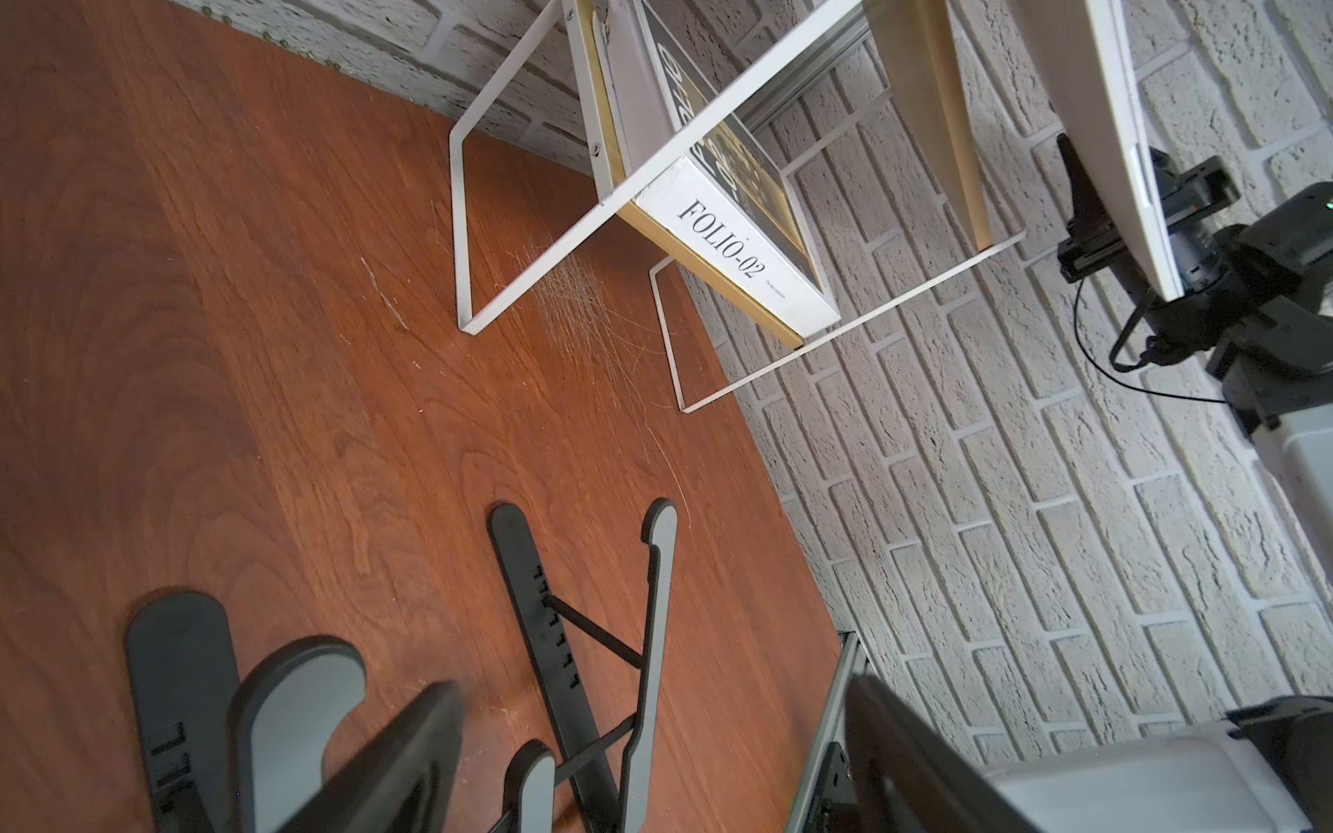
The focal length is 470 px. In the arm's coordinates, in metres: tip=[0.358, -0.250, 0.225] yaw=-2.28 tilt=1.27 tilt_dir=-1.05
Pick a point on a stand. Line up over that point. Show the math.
Stand: pixel (525, 779)
Where the gripper would land: (312, 759)
Offset right in the image ~ 0.060 m
Offset up in the image ~ -0.008 m
Image right, in the arm's axes = (cos(yaw), sin(yaw)) = (cos(-2.28), sin(-2.28)) = (-0.651, -0.759)
Image up, in the arm's axes = (-sin(yaw), cos(yaw)) = (0.759, -0.651)
Move = offset right * image right + offset up * image up = 0.060 * (-0.651, -0.759) + (-0.008) * (0.759, -0.651) = (-0.045, -0.040) m
New position = tip + move = (0.358, -0.250) + (-0.045, -0.040) = (0.313, -0.290) m
Length of the move = sqrt((-0.045)**2 + (-0.040)**2) = 0.060 m
Lined up before moving (within 0.02 m)? 0.060 >= 0.02, so no
